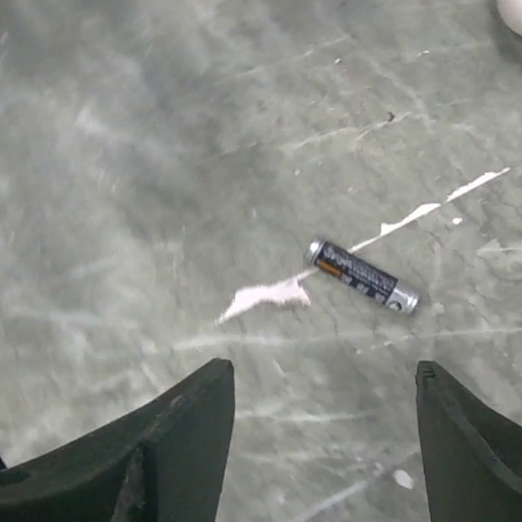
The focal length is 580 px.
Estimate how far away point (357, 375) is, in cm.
21.1
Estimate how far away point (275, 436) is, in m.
0.21
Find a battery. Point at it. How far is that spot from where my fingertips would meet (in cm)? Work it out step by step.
Where the fingertips would meet: pixel (321, 372), depth ≈ 14.9 cm
Battery: pixel (327, 257), depth ≈ 19.8 cm
Forward = object depth - fingertip depth = 19.8 - 14.9 = 4.9 cm
Right of the fingertips ≈ 0.0 cm
Down from the fingertips ≈ -3.3 cm
Straight-line distance = sqrt(forward^2 + right^2 + down^2) = sqrt(4.9^2 + 0.0^2 + (-3.3)^2) = 5.9 cm
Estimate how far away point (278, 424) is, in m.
0.21
